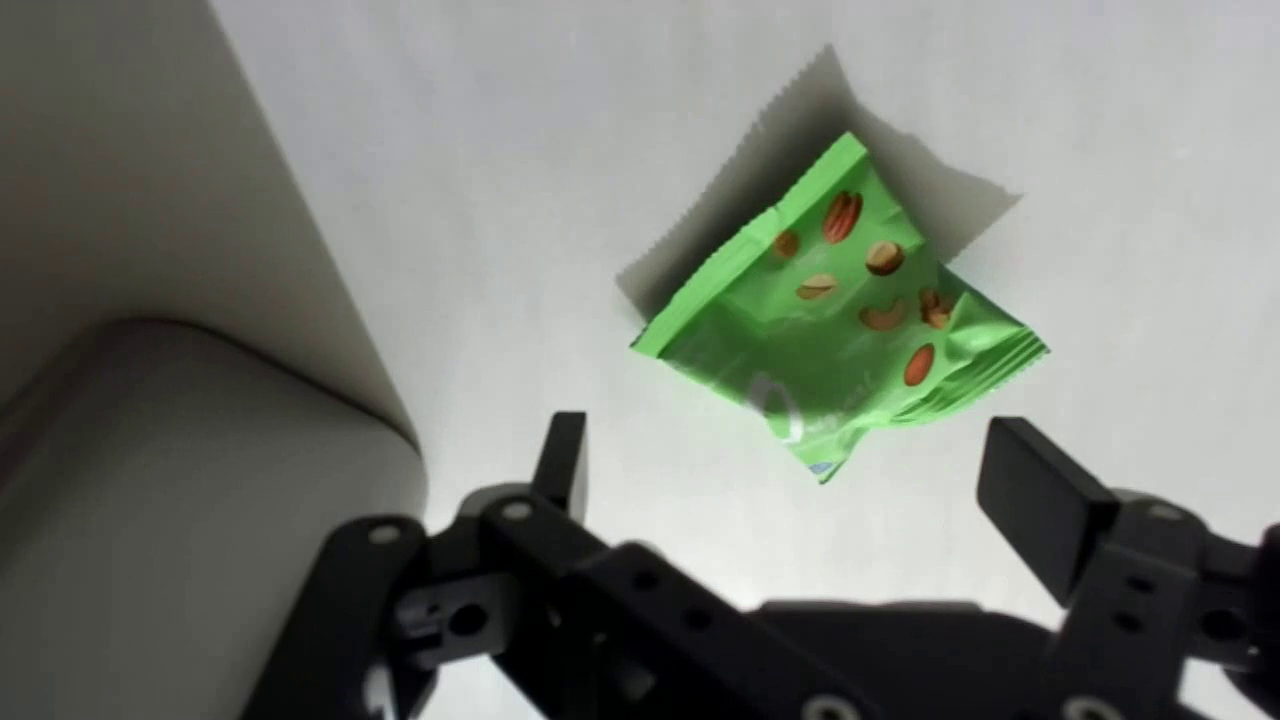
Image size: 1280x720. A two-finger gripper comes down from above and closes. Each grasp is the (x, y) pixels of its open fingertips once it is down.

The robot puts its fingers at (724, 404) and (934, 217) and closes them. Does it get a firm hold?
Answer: Yes

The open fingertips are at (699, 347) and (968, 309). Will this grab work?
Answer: No

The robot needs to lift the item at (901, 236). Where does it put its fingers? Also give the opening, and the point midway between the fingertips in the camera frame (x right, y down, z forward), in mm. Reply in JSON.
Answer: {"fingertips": [[747, 421], [948, 233]], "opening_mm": 90, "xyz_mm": [65, -10, 243]}

